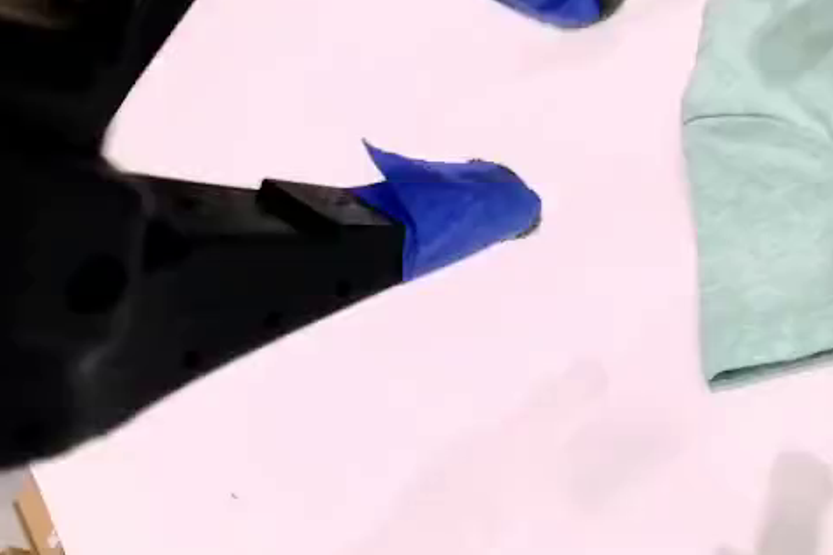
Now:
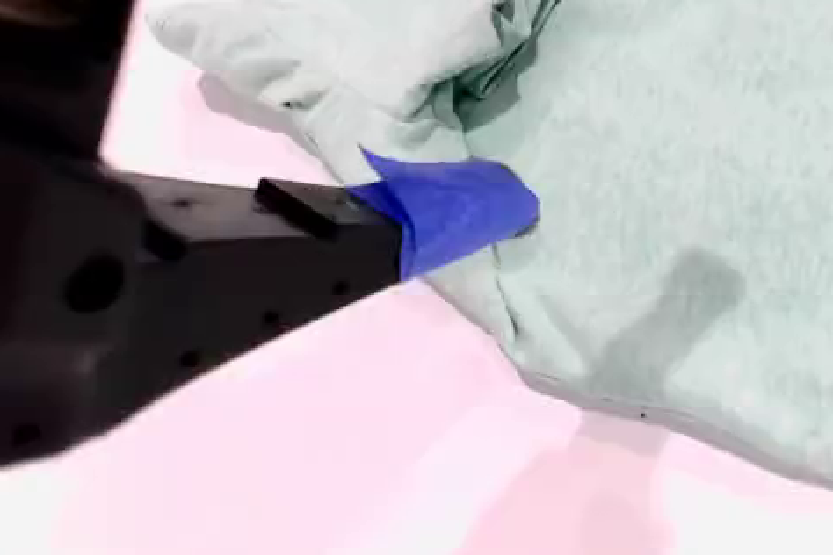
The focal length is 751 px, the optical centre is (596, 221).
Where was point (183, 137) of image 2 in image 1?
[614, 157]
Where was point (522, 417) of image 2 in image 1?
out of view
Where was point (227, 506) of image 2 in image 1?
out of view
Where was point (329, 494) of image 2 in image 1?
out of view
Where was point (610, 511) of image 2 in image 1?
out of view
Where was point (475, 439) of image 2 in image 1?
out of view
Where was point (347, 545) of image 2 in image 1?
out of view
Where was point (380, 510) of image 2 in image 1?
out of view
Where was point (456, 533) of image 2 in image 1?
out of view
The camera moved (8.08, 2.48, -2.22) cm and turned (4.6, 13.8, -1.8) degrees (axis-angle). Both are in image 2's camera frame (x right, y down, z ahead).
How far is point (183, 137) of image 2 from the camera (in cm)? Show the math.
Same point in image 1: (614, 157)
Lens distortion: too large to triangulate
Estimated depth ≈ 23.9 cm
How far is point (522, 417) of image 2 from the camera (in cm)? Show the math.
Same point in image 1: out of view, so can't triangulate
Estimated depth ≈ 14.2 cm
